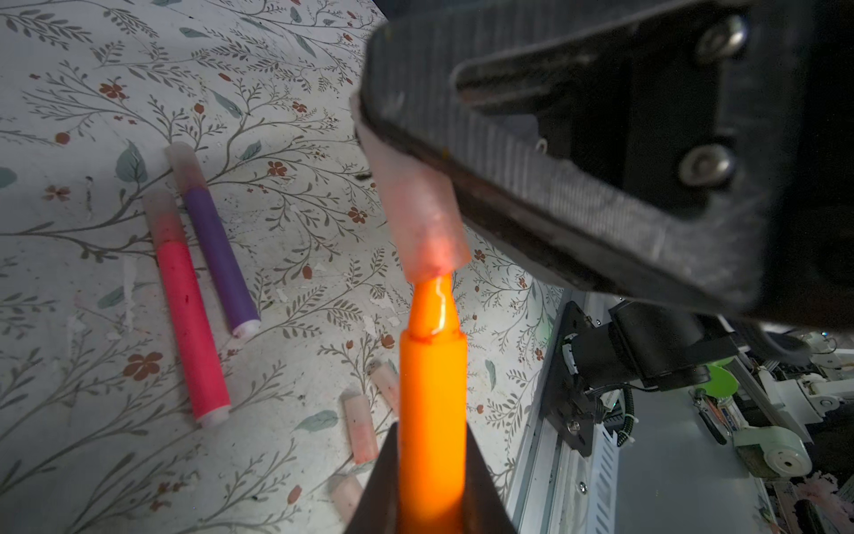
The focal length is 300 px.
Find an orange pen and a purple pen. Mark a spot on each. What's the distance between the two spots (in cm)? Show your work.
Orange pen: at (432, 393), depth ~ 6.1 cm
Purple pen: at (217, 258), depth ~ 18.4 cm
Gap across the image ~ 13.3 cm
Depth gap = 18.4 - 6.1 = 12.3 cm
Distance = sqrt(gap across the image**2 + depth gap**2) = sqrt(13.3**2 + 12.3**2) = 18.1 cm
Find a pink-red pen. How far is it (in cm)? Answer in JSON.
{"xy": [189, 318], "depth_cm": 16.1}
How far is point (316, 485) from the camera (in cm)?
17.1
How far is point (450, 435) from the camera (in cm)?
6.2
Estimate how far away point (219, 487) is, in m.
0.148
